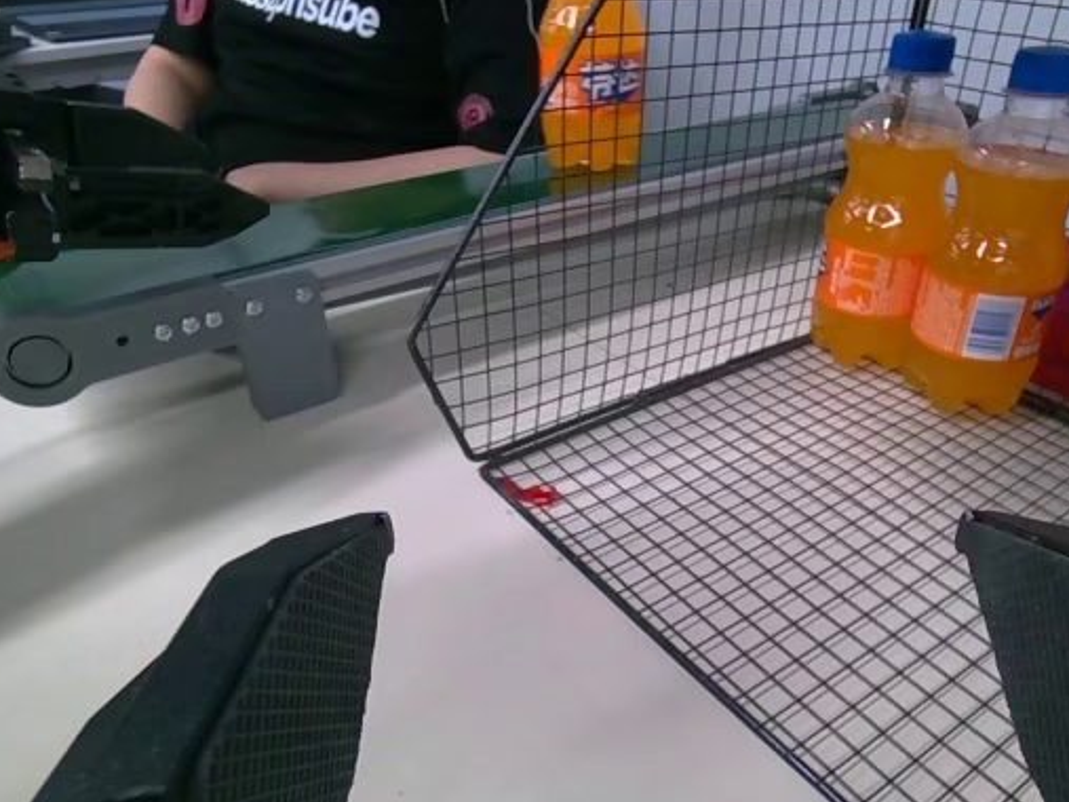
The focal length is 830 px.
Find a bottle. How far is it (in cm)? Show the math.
Pixel: (994, 277)
Edges: (955, 408), (1061, 48)
Size in the image = sqrt((1061 - 955)^2 + (408 - 48)^2) = 375 px
True size: about 15.7 cm
Depth = focal length * true size / size in the image = 830 * 15.7 / 375 = 34.7 cm
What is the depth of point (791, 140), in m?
0.576
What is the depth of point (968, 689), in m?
0.279
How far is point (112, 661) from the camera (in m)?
0.283
